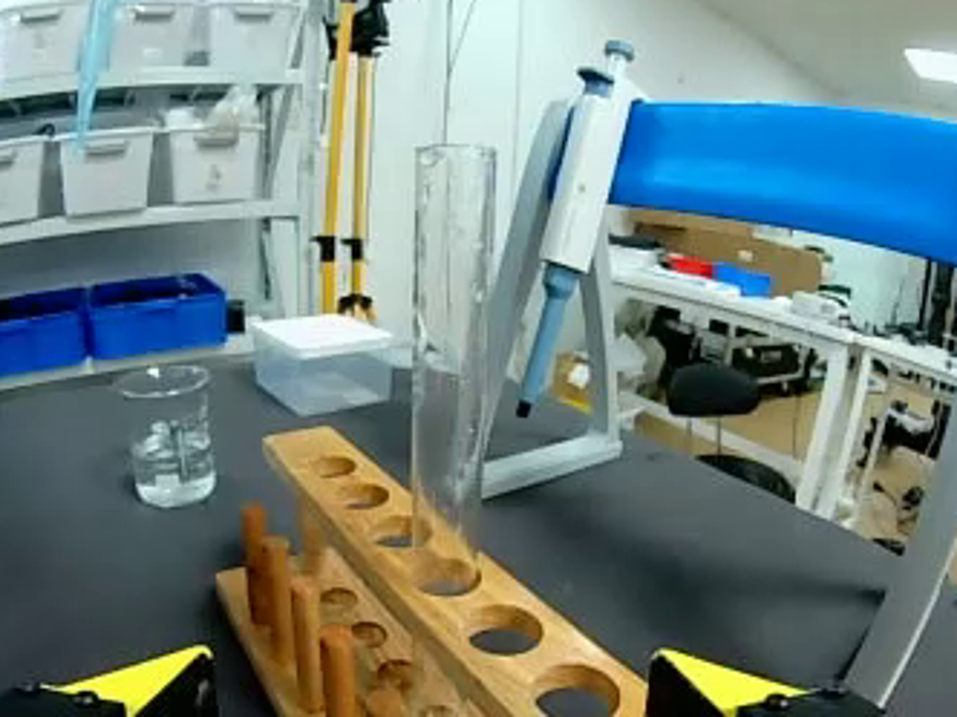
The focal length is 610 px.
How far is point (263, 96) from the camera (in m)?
1.846
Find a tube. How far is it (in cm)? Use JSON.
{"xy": [453, 174], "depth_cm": 13.2}
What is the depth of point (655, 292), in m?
1.945
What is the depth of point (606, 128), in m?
0.294
